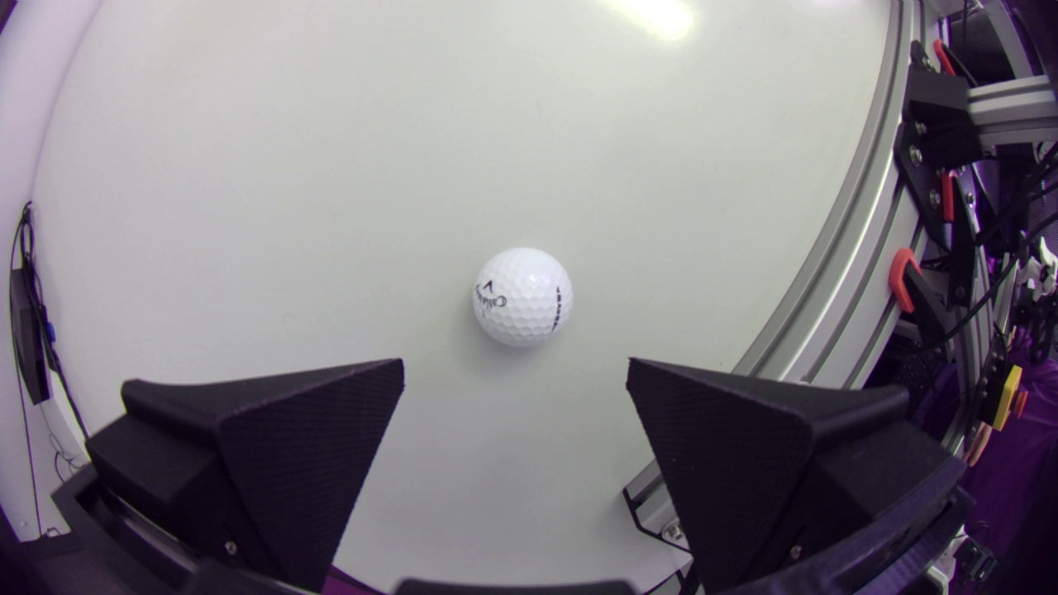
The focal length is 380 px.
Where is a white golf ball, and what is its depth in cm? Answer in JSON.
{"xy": [522, 296], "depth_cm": 14.3}
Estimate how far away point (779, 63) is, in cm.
16.8
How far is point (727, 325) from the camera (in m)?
0.186
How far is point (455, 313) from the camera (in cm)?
18.8
